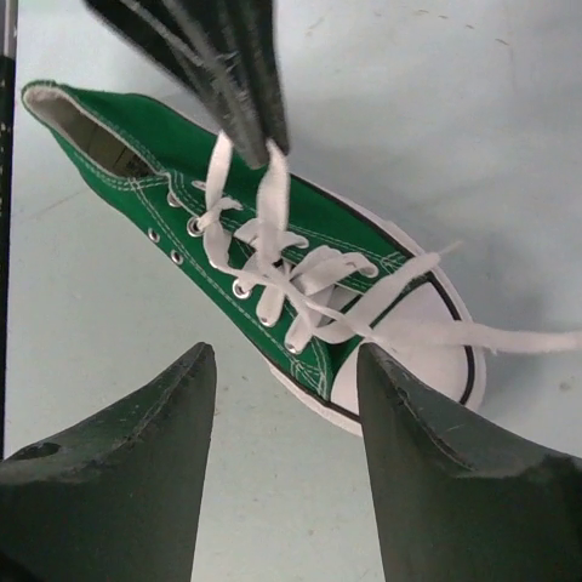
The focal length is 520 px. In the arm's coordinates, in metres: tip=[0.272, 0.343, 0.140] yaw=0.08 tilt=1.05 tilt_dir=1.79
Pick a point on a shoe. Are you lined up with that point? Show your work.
Shoe: at (318, 278)
Where the gripper would land if it went straight down: (331, 359)
Error right in the image ≈ -0.003 m
Error up in the image ≈ 0.035 m
Image right, in the arm's axes = (cos(yaw), sin(yaw)) = (cos(0.08), sin(0.08)) = (0.997, 0.080)
Image up, in the arm's axes = (-sin(yaw), cos(yaw)) = (-0.080, 0.997)
Move = error right · image right + error up · image up = -0.003 · (0.997, 0.080) + 0.035 · (-0.080, 0.997) = (-0.006, 0.035) m
Target = tip + move = (0.272, 0.343) + (-0.006, 0.035) = (0.266, 0.378) m
Length of the move = √((-0.006)² + 0.035²) = 0.036 m
Lined up (within 0.02 m)? 0.036 ≥ 0.02, so no
